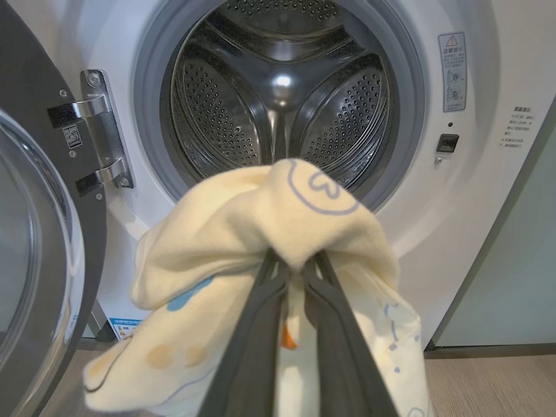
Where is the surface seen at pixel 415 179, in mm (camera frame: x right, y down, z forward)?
(174, -36, 349)

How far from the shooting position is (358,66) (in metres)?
0.298

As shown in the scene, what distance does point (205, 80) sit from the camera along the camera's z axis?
317mm

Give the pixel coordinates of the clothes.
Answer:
[229,226]

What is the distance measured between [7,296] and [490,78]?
0.503 metres

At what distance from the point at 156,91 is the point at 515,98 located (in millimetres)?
378

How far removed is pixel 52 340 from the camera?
0.231 m

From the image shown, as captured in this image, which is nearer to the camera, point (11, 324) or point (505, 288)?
point (11, 324)

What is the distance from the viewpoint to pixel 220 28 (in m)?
0.288

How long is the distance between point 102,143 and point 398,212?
372mm

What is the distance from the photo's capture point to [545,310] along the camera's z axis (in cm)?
46.5

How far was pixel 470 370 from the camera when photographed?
1.867 ft

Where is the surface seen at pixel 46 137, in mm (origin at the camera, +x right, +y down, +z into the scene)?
(-200, -61, 250)

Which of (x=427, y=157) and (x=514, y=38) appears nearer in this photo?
(x=514, y=38)

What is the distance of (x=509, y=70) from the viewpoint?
0.839 feet

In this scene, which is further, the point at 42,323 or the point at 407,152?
the point at 407,152

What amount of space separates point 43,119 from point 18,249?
0.115 metres

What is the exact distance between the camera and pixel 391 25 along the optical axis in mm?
256
